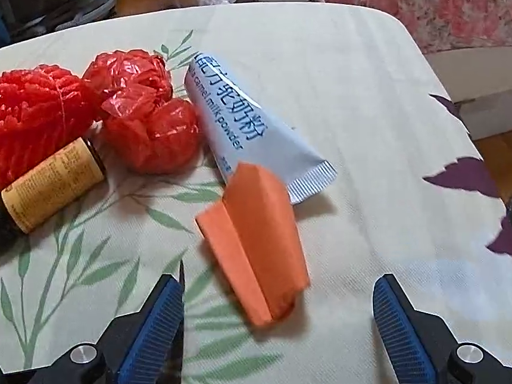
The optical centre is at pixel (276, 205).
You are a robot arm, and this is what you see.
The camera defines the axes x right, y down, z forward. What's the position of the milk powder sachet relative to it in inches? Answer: (-0.5, -1.0, 6.3)
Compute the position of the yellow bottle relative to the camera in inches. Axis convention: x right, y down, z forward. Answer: (-4.1, 0.0, 5.5)
